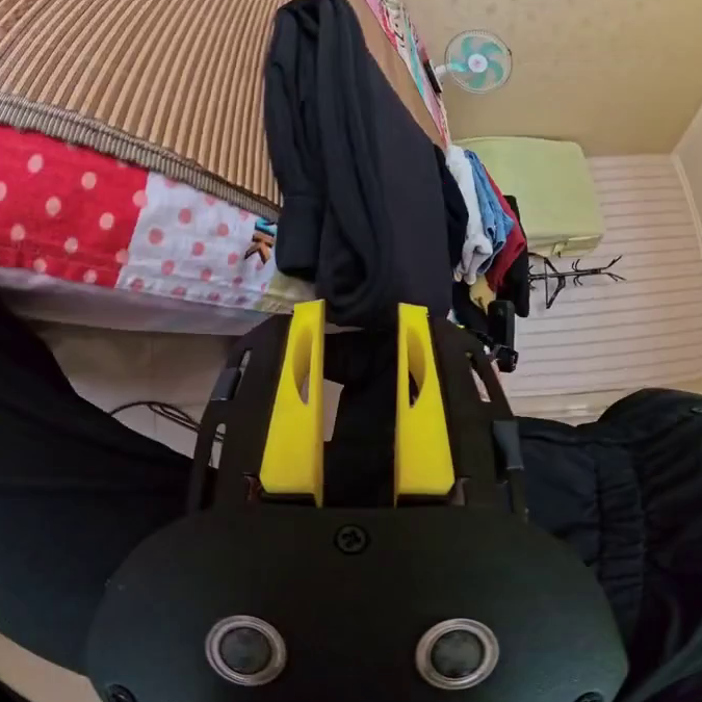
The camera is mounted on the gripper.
From where the picture was taken, pixel (484, 152) is about 1.78 m away.
The straight-line distance between pixel (470, 218) and pixel (484, 152) is 1.77 m.
From the viewpoint of this photo, pixel (526, 322) is 2.33 m away.
Seen from the camera, pixel (528, 110) lies at a depth of 1.38 m.
In camera coordinates, pixel (470, 218) has a depth of 0.66 m.
In this image, the depth of pixel (154, 112) is roughly 0.10 m.
